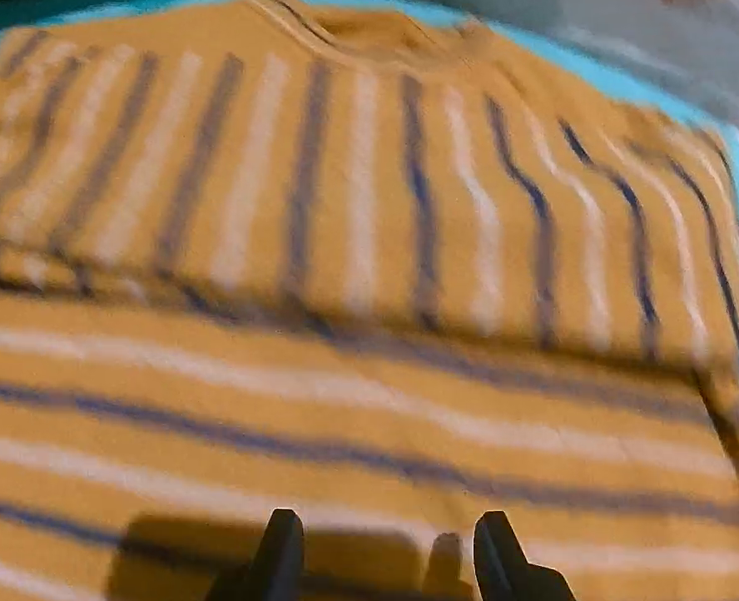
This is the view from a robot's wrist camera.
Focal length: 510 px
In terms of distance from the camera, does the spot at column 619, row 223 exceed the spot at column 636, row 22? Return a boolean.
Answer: false
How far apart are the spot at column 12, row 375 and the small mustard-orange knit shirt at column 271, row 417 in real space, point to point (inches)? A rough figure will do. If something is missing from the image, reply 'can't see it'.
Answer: 4
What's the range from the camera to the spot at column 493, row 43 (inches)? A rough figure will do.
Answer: 11
